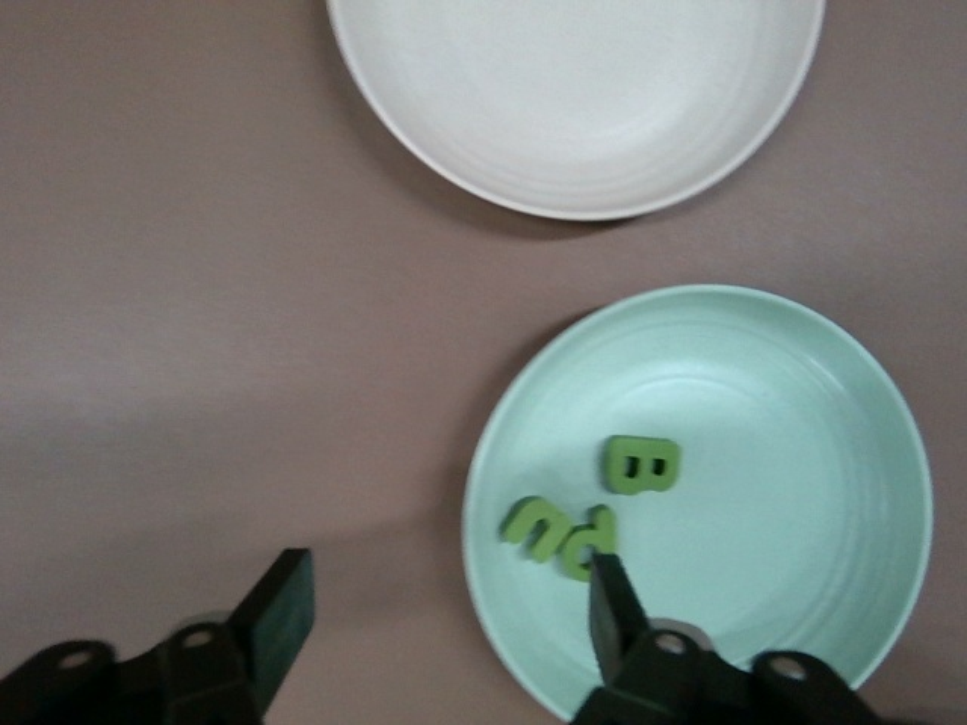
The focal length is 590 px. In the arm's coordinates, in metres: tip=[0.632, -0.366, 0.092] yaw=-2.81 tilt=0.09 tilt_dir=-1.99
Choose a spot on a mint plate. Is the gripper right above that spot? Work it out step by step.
Mint plate: at (846, 378)
Where the gripper would land: (451, 505)
Gap right in the image ≈ 0.168 m
Gap up in the image ≈ 0.054 m
Image right, in the arm's axes = (cos(yaw), sin(yaw)) = (cos(-2.81), sin(-2.81)) = (-0.946, -0.326)
Image up, in the arm's axes = (-sin(yaw), cos(yaw)) = (0.326, -0.946)
Move = gap right × image right + gap up × image up = 0.168 × (-0.946, -0.326) + 0.054 × (0.326, -0.946) = (-0.141, -0.106) m
Target = tip + move = (0.632, -0.366) + (-0.141, -0.106) = (0.491, -0.472) m
Length of the move = √((-0.141)² + (-0.106)²) = 0.176 m
Lined up (within 0.02 m)? 0.176 ≥ 0.02, so no
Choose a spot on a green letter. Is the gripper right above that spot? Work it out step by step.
Green letter: at (532, 526)
Where the gripper would land: (451, 505)
Gap right in the image ≈ 0.035 m
Gap up in the image ≈ -0.007 m
Image right, in the arm's axes = (cos(yaw), sin(yaw)) = (cos(-2.81), sin(-2.81)) = (-0.946, -0.326)
Image up, in the arm's axes = (-sin(yaw), cos(yaw)) = (0.326, -0.946)
Move = gap right × image right + gap up × image up = 0.035 × (-0.946, -0.326) + (-0.007) × (0.326, -0.946) = (-0.035, -0.005) m
Target = tip + move = (0.632, -0.366) + (-0.035, -0.005) = (0.597, -0.371) m
Length of the move = √((-0.035)² + (-0.005)²) = 0.035 m
Lined up (within 0.02 m)? 0.035 ≥ 0.02, so no
